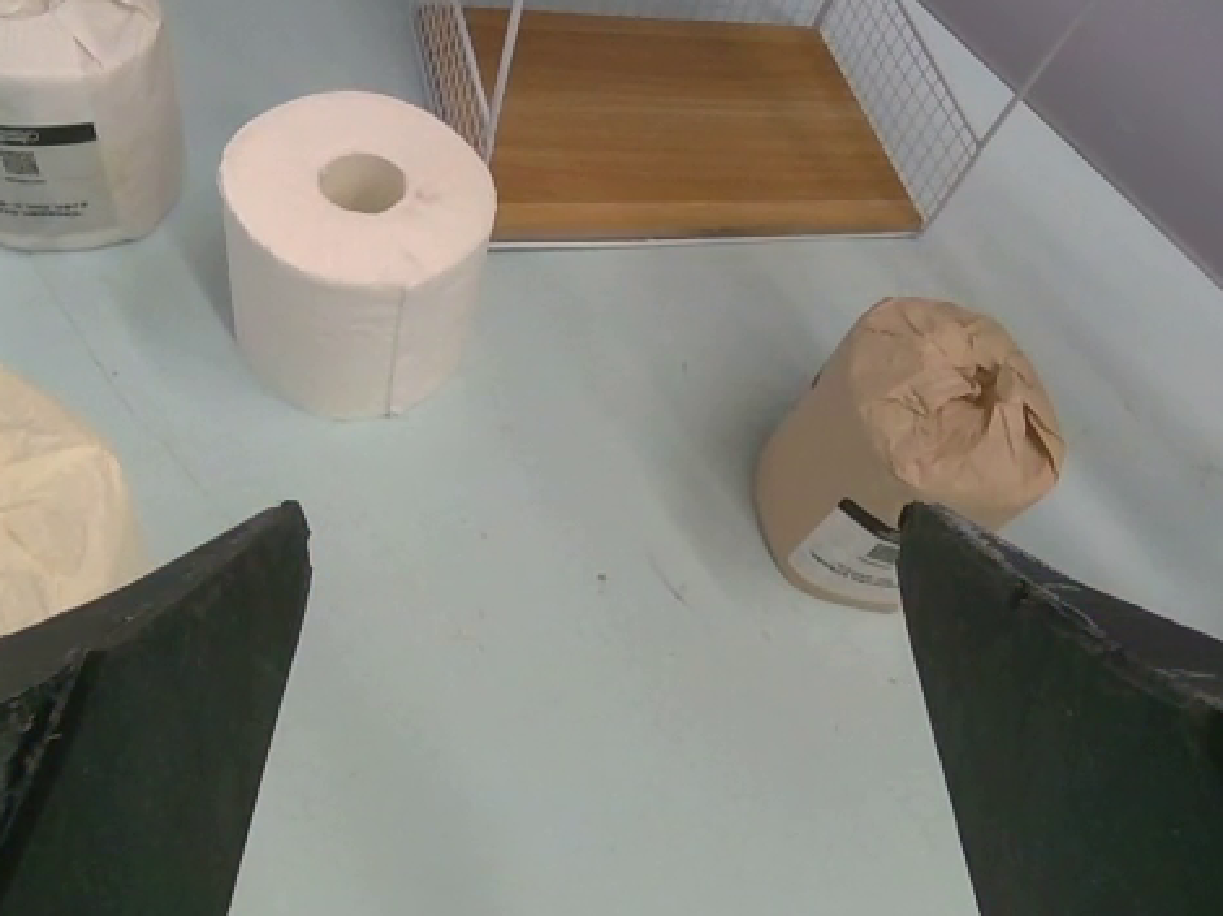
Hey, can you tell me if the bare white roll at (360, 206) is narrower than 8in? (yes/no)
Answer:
Yes.
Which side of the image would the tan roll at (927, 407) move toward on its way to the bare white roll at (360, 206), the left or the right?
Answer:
left
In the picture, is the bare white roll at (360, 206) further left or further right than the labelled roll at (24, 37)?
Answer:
right
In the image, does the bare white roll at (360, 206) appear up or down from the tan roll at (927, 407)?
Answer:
up
